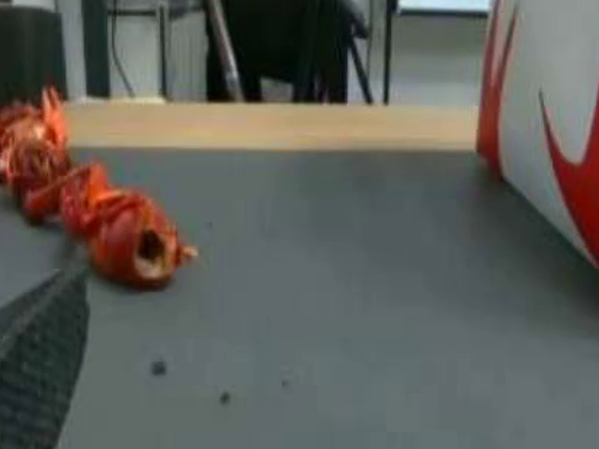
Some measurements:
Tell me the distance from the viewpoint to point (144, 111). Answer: Roughly 72.0cm
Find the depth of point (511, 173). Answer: Roughly 42.3cm
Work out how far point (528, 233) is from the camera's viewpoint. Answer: Roughly 36.0cm
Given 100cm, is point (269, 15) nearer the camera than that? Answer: No
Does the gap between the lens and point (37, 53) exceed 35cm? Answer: Yes
